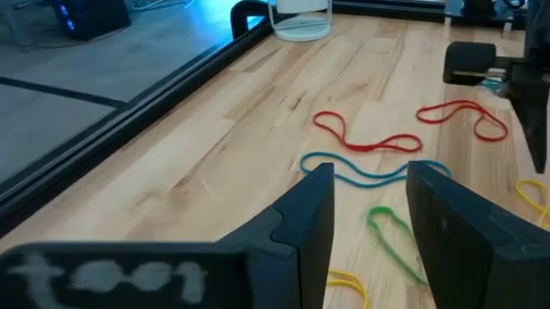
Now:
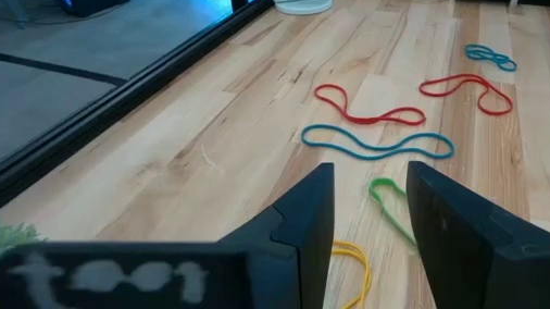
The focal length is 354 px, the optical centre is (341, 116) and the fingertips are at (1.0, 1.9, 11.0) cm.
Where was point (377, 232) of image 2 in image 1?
[376, 261]
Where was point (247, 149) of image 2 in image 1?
[246, 177]
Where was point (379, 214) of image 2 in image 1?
[378, 243]
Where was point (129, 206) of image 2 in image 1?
[129, 235]
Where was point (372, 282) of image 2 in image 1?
out of view
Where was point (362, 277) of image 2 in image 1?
[361, 308]
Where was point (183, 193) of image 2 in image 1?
[183, 222]
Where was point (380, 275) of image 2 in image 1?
[379, 306]
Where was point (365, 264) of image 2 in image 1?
[364, 295]
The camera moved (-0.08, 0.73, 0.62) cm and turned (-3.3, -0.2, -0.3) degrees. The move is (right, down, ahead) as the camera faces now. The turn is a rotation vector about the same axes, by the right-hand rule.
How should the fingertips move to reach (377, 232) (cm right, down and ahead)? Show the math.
In image 1: (376, 261)
Lens distortion: small
With the camera's turn undone = (376, 261) rotated by (3.3, 0.2, 0.3) degrees = (376, 238)
Shift in y = 238 - 232 = 6 px, too small to triangulate
Estimated depth ≈ 26.0 cm
Right of the camera = (x - centre x) * depth / focal length = (377 - 341) * 26.0 / 354 = 2.6 cm
Down from the camera = (y - centre y) * depth / focal length = (232 - 116) * 26.0 / 354 = 8.5 cm
Offset = (right, down, depth) - fingertips = (2.6, 8.5, 26.0) - (1.0, 1.9, 11.0) = (1.6, 6.6, 15.0) cm
Between the fingers? no
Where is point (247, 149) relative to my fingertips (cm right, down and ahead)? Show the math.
In image 1: (246, 177)
Lens distortion: small
With the camera's turn undone = (246, 177) rotated by (3.3, 0.2, 0.3) degrees = (248, 156)
Shift in y = 156 - 149 = 7 px, too small to triangulate
Estimated depth ≈ 33.3 cm
Right of the camera = (x - centre x) * depth / focal length = (247 - 341) * 33.3 / 354 = -8.8 cm
Down from the camera = (y - centre y) * depth / focal length = (149 - 116) * 33.3 / 354 = 3.1 cm
Offset = (right, down, depth) - fingertips = (-8.8, 3.1, 33.3) - (1.0, 1.9, 11.0) = (-9.8, 1.2, 22.3) cm
Between the fingers? no
